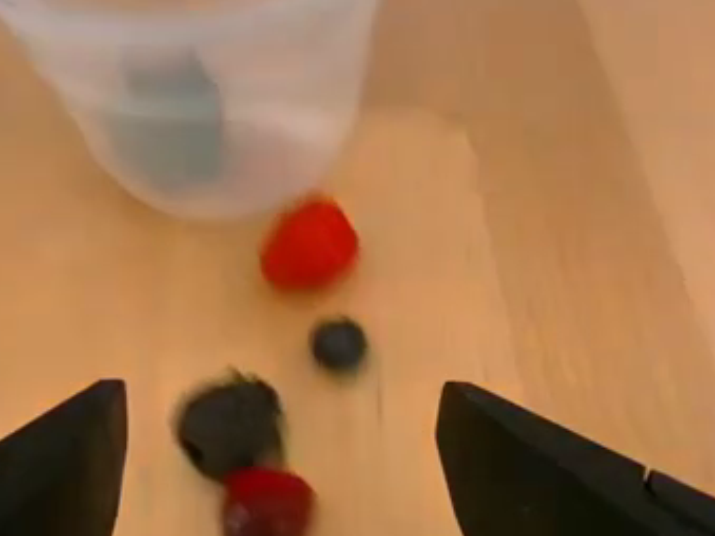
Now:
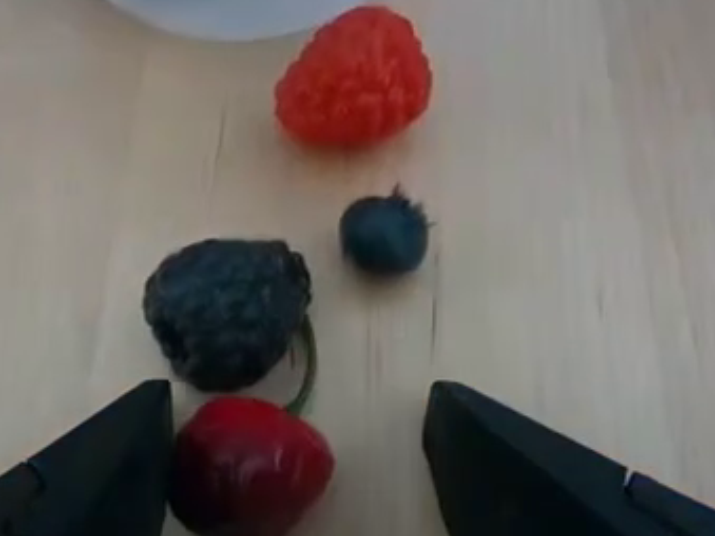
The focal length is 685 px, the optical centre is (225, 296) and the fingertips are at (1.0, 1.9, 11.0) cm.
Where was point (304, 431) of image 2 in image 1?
[297, 482]
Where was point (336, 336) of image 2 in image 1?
[314, 417]
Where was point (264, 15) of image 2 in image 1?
[244, 199]
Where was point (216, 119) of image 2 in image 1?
[218, 277]
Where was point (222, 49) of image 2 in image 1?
[218, 226]
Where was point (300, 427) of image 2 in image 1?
[294, 480]
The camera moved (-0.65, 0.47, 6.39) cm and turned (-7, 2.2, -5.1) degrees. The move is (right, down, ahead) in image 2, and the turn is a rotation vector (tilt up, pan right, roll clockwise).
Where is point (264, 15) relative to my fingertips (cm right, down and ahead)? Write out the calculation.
In image 1: (244, 199)
Lens distortion: small
With the camera's turn undone = (244, 199) rotated by (7, -2.2, 5.1) degrees = (230, 113)
Parallax in y = 113 - 15 = 98 px
Pixels from centre = 113 - 296 = -183 px
Depth = (focal length * move down - pixels from centre * move ahead) / parallax = (685 * 0.47 - (-183) * 6.39) / 98 = (321.95 - (-1169.37)) / 98 = 1491.32 / 98 = 15.2 cm
Right of the camera = (x - centre x) * depth / focal length = (264 - 225) * 15.2 / 685 = 0.9 cm
Down from the camera = (y - centre y) * depth / focal length = (15 - 296) * 15.2 / 685 = -6.2 cm
Offset = (right, down, depth) - fingertips = (0.9, -6.2, 15.2) - (1.0, 1.9, 11.0) = (-0.1, -8.1, 4.2) cm
Between the fingers? no
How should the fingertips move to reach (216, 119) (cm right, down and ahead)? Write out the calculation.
In image 1: (218, 277)
Lens distortion: small
With the camera's turn undone = (218, 277) rotated by (7, -2.2, 5.1) degrees = (197, 191)
Parallax in y = 191 - 119 = 72 px
Pixels from centre = 191 - 296 = -105 px
Depth = (focal length * move down - pixels from centre * move ahead) / parallax = (685 * 0.47 - (-105) * 6.39) / 72 = (321.95 - (-670.95)) / 72 = 992.9 / 72 = 13.8 cm
Right of the camera = (x - centre x) * depth / focal length = (216 - 225) * 13.8 / 685 = -0.2 cm
Down from the camera = (y - centre y) * depth / focal length = (119 - 296) * 13.8 / 685 = -3.6 cm
Offset = (right, down, depth) - fingertips = (-0.2, -3.6, 13.8) - (1.0, 1.9, 11.0) = (-1.2, -5.5, 2.8) cm
Between the fingers? no
